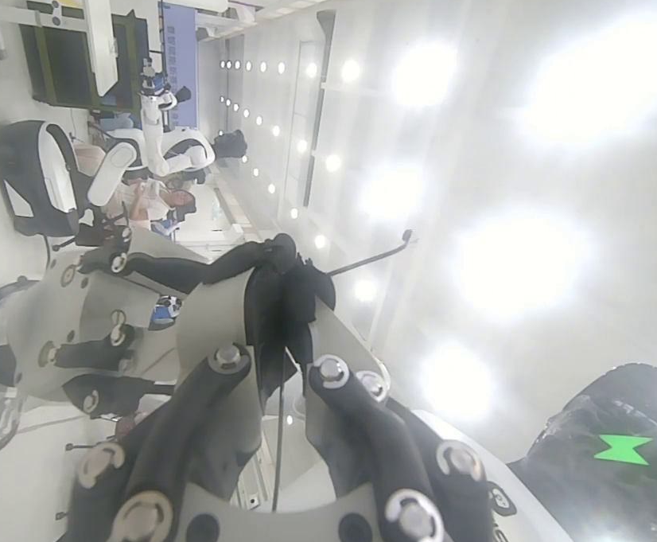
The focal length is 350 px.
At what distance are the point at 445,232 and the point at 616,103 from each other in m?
1.927

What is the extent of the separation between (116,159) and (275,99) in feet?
17.812

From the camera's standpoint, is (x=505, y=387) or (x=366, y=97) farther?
(x=366, y=97)

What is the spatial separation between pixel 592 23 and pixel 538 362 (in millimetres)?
3364

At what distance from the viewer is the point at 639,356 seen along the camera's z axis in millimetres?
3652

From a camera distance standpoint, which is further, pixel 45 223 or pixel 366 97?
pixel 366 97

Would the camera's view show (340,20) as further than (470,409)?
Yes

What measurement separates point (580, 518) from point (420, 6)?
5793mm

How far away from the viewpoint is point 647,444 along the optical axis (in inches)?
16.94

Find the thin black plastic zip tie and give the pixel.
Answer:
(367, 259)

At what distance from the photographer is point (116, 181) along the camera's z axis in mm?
2237

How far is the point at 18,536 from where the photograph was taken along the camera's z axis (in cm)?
178.0

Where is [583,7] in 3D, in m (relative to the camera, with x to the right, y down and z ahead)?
(2.339, -2.453, 3.703)

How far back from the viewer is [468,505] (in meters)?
0.070

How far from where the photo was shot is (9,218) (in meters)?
1.918

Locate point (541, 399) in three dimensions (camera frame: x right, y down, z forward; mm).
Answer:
(2346, 1464, 4275)

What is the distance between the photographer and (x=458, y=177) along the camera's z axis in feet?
15.193

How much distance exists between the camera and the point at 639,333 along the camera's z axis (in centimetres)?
363.8
